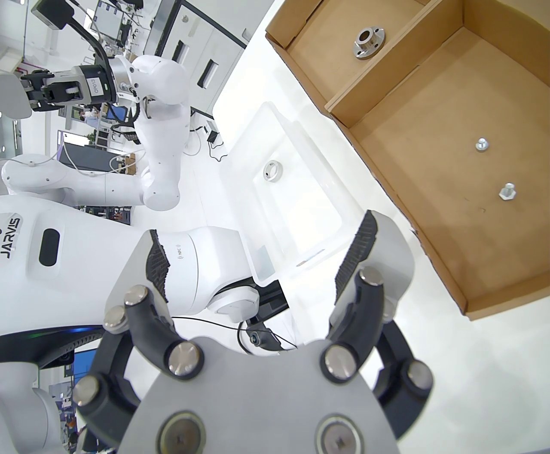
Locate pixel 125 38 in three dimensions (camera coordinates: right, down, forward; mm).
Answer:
(-2868, -3759, 3953)

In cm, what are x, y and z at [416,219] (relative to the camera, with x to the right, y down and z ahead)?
(20.9, 0.0, 27.4)

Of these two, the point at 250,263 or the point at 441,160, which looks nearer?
the point at 441,160

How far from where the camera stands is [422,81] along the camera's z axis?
0.911 feet

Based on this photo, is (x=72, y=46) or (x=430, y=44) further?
(x=72, y=46)

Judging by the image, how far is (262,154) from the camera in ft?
1.63

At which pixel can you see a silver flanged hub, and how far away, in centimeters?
[369, 44], 32.6 centimeters

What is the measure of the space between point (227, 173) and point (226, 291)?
300mm

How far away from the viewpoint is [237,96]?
0.63m

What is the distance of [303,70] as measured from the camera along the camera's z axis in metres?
0.45

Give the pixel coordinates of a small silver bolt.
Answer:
[506,191]

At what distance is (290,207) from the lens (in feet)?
1.47

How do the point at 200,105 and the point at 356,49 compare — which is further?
the point at 200,105

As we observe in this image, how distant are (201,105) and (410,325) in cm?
116.5

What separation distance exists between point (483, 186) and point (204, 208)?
2.19 metres

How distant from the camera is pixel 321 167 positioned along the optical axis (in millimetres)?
397

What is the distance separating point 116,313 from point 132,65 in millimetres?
412

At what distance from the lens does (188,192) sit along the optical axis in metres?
2.57

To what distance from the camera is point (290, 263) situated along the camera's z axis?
1.315 ft
